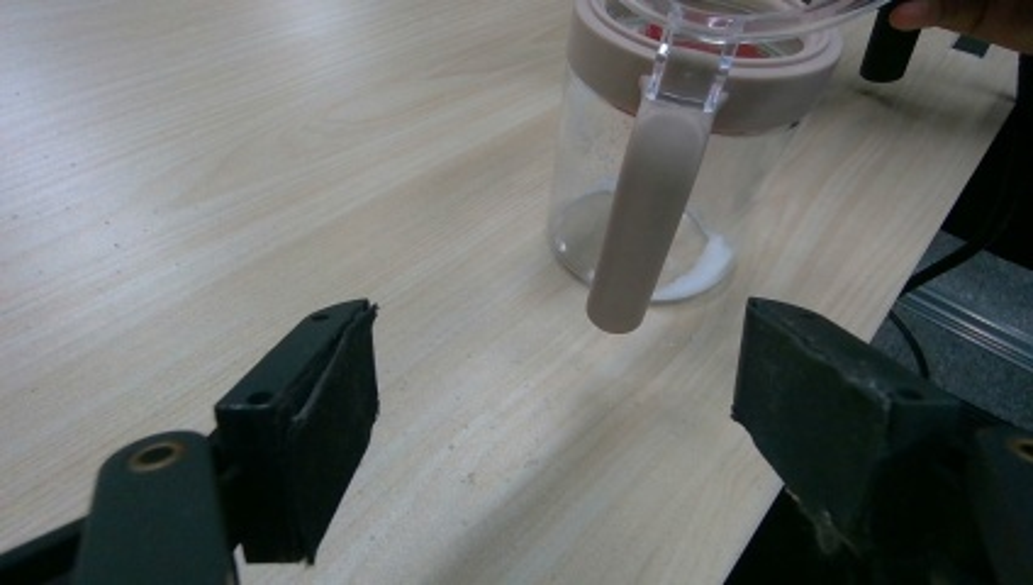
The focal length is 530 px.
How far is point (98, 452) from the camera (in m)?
0.15
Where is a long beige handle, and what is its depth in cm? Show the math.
Pixel: (673, 127)
Endpoints: (611, 208), (677, 228)
Span in pixels = √((677 − 611)² + (228 − 208)²) = 69 px
Physical span ≈ 1.7 cm
Depth = focal length × physical span / span in pixels = 530 × 1.7 / 69 = 13.1 cm
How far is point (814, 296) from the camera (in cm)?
21.2
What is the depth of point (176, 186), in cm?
22.7
